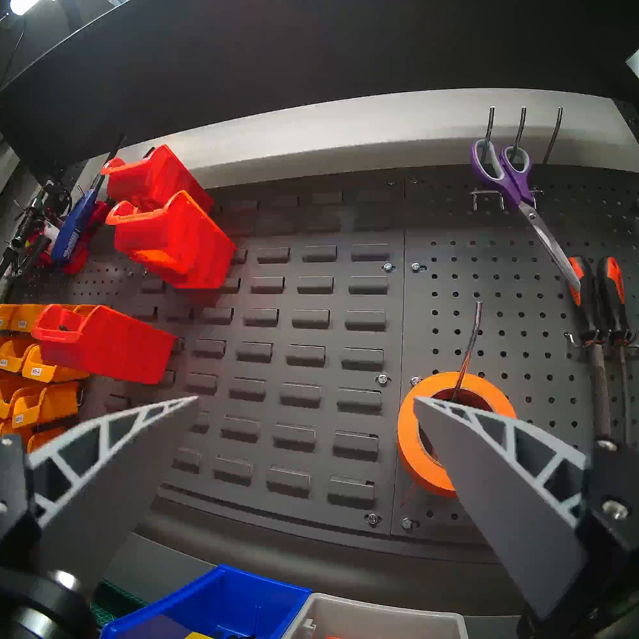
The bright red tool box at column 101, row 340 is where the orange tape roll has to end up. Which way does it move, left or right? Left.
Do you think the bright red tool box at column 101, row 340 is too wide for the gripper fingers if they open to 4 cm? Yes.
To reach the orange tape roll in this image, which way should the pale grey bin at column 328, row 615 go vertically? Up.
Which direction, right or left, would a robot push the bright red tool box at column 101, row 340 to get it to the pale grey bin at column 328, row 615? Right.
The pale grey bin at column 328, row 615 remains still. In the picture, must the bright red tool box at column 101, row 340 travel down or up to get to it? Down.
